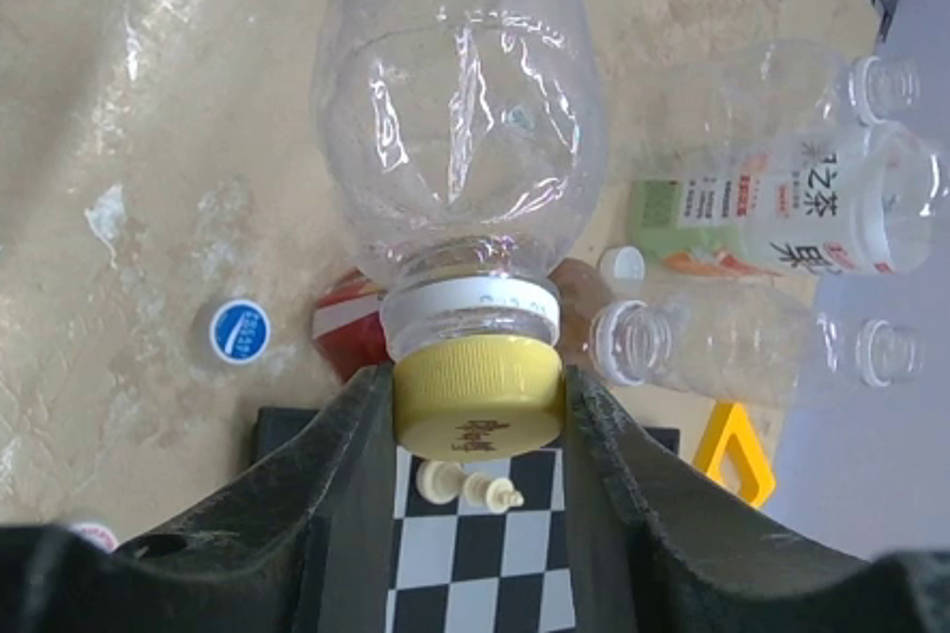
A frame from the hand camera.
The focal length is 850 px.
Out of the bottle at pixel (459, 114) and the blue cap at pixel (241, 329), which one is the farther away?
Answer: blue cap
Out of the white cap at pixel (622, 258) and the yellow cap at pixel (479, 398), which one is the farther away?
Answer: white cap
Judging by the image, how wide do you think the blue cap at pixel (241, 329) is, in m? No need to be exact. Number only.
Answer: 0.03
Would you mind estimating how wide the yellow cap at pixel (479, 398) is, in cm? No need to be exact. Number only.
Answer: 3
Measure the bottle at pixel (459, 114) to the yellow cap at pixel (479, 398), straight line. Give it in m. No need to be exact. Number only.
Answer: 0.05
